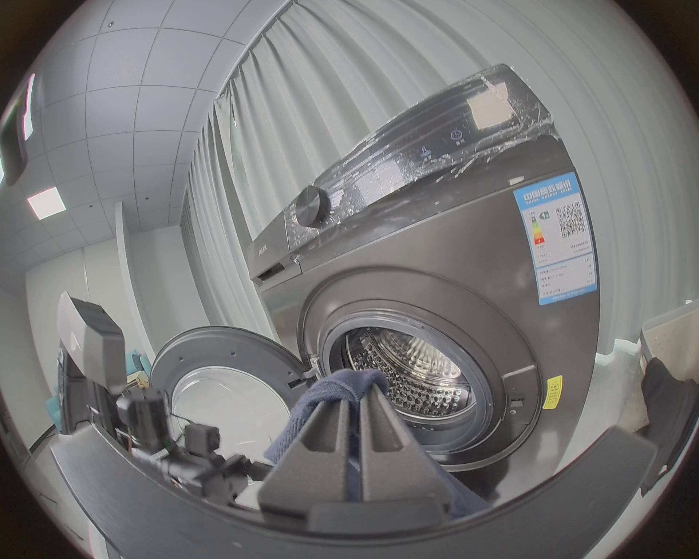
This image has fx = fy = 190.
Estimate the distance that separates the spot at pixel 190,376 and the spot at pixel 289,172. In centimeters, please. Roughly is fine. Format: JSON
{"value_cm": 113}
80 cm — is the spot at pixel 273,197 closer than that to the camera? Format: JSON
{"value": false}
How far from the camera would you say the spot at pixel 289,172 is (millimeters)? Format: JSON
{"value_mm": 1031}
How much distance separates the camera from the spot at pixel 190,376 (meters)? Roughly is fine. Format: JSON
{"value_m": 0.31}
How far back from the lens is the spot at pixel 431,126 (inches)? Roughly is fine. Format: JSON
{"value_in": 6}
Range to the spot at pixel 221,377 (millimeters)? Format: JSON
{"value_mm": 333}
